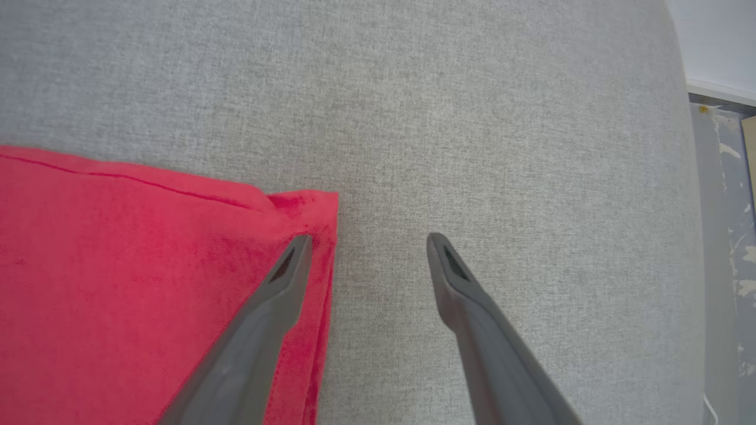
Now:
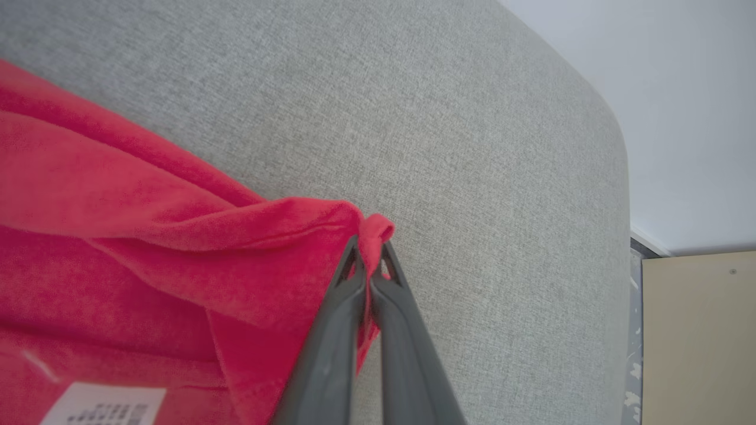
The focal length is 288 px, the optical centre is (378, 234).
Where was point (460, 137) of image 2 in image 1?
[391, 140]
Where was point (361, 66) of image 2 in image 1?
[232, 114]
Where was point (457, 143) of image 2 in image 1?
[387, 150]
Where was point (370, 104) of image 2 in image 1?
[257, 158]
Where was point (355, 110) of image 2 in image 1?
[240, 174]
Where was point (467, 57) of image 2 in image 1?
[376, 19]
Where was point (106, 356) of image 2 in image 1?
out of view
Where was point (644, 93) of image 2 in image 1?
out of view
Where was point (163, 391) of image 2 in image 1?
out of view
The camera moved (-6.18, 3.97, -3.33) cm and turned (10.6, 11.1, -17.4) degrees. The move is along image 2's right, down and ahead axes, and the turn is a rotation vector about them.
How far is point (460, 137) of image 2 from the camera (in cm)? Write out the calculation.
In image 1: (391, 140)
Lens distortion: small
With the camera's turn undone = (391, 140) rotated by (-10.6, -11.1, 17.4) degrees = (355, 195)
Shift in x = 355 − 460 = -105 px
Pixels from centre = 355 − 378 = -23 px
Depth = (focal length × move right − pixels from centre × move ahead) / shift = (288 × (-6.18) − (-23) × (-3.33)) / (-105) = (-1779.84 − 76.59) / (-105) = -1856.43 / (-105) = 17.7 cm
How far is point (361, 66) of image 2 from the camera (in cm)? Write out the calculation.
In image 1: (232, 114)
Lens distortion: small
With the camera's turn undone = (232, 114) rotated by (-10.6, -11.1, 17.4) degrees = (207, 116)
Shift in x = 207 − 361 = -154 px
Pixels from centre = 207 − 378 = -171 px
Depth = (focal length × move right − pixels from centre × move ahead) / shift = (288 × (-6.18) − (-171) × (-3.33)) / (-154) = (-1779.84 − 569.43) / (-154) = -2349.27 / (-154) = 15.3 cm
